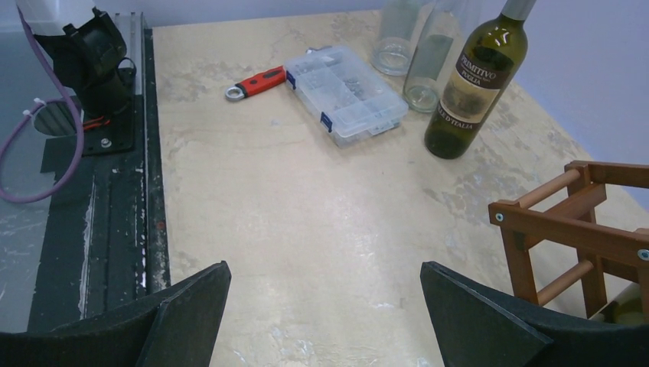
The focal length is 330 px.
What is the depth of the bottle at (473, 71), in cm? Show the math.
Physical size ≈ 7.0 cm
Edges: (456, 63), (505, 87)
Apparent size = √((505 − 456)² + (87 − 63)²) = 55 px
Distance = focal length × physical size / apparent size = 330 × 7.0 / 55 = 42.0 cm
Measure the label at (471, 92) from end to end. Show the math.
Physical size ≈ 9.2 cm
Edges: (456, 126), (484, 67)
Apparent size = √((484 − 456)² + (126 − 67)²) = 65 px
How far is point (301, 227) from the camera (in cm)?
44.8
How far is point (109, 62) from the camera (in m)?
0.448
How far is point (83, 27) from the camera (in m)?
0.413
